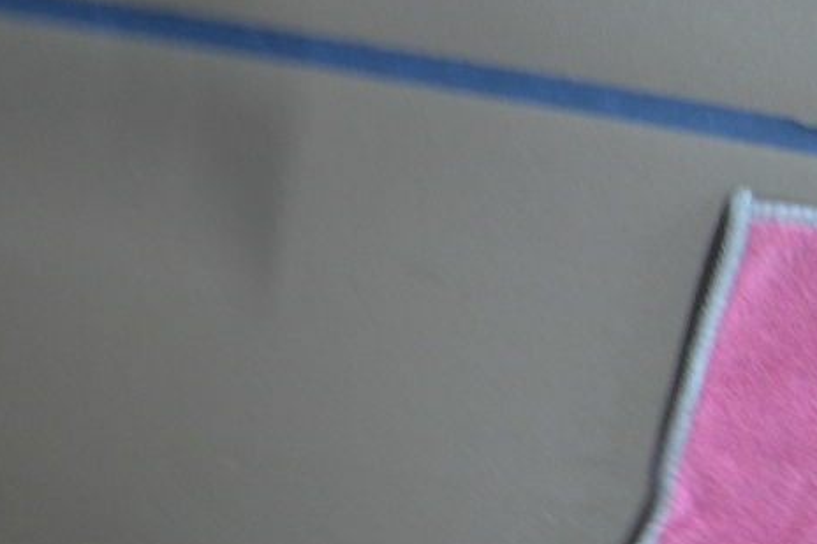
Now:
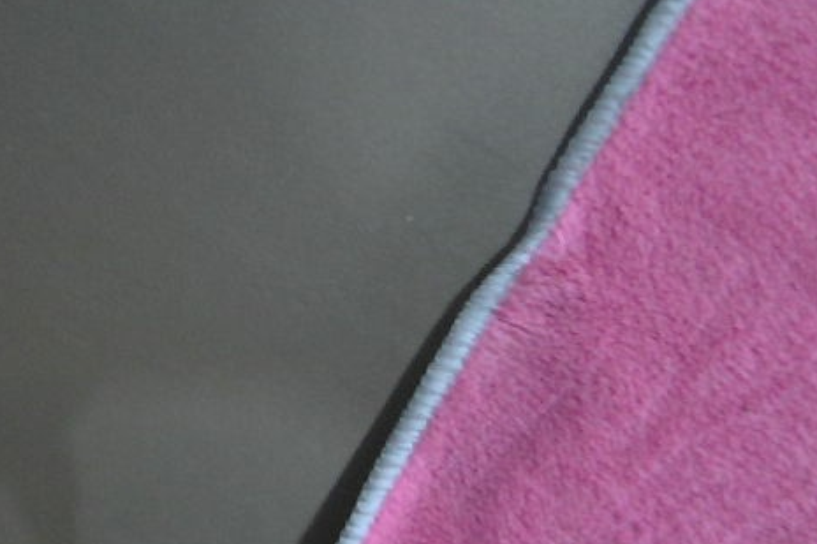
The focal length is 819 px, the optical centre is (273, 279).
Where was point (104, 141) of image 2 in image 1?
[255, 398]
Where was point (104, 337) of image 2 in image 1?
[285, 528]
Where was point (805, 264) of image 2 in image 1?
out of view
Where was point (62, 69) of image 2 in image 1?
[214, 356]
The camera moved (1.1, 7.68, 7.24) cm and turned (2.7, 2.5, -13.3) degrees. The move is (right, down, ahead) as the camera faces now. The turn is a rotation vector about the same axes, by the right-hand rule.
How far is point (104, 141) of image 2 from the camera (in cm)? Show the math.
Same point in image 1: (255, 398)
Lens distortion: small
Corrected for the turn = (255, 398) rotated by (-2.7, -2.5, 13.3) degrees = (188, 426)
Disparity in y = 426 - 141 = 285 px
Pixels from centre = 426 - 279 = 147 px
Depth = (focal length * move down - pixels from centre * move ahead) / disparity = (819 * 7.68 - 147 * 7.24) / 285 = (6289.92 - 1064.28) / 285 = 5225.64 / 285 = 18.3 cm
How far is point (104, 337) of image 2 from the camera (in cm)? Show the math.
Same point in image 1: (285, 528)
Lens distortion: small
Corrected for the turn = (285, 528) rotated by (-2.7, -2.5, 13.3) degrees = (186, 563)
Disparity in y = 563 - 337 = 226 px
Pixels from centre = 563 - 279 = 284 px
Depth = (focal length * move down - pixels from centre * move ahead) / disparity = (819 * 7.68 - 284 * 7.24) / 226 = (6289.92 - 2056.16) / 226 = 4233.76 / 226 = 18.7 cm
